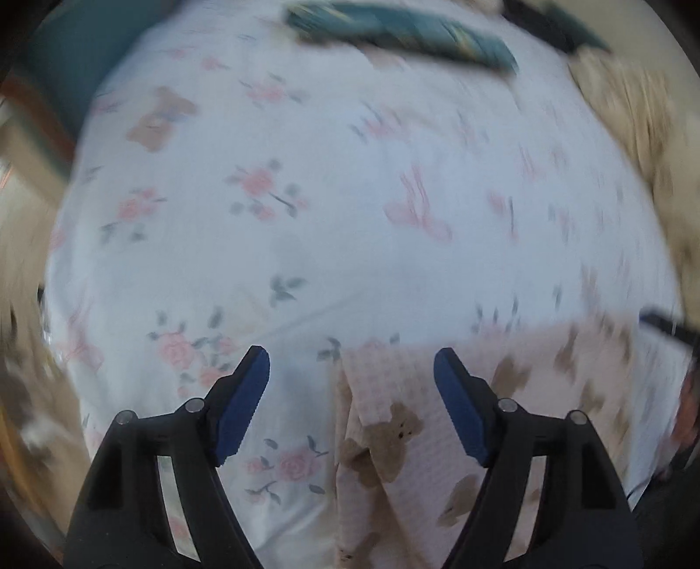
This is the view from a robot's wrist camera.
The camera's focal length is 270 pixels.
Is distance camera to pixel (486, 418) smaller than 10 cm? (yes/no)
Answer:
yes
